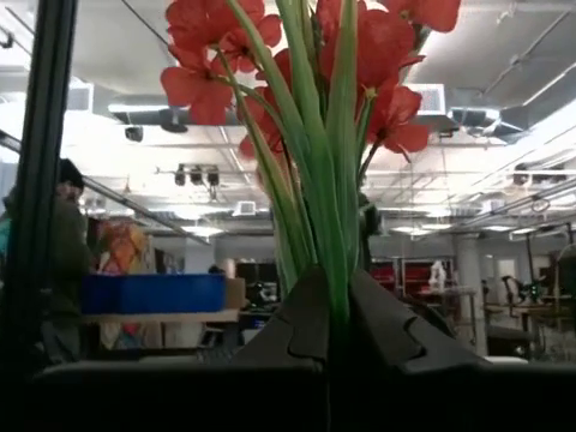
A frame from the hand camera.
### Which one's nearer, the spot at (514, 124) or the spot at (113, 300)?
The spot at (113, 300).

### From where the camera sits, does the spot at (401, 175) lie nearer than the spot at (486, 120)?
Nope.

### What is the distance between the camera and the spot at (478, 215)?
4.83 m.

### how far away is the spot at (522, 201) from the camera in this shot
4.71 m.

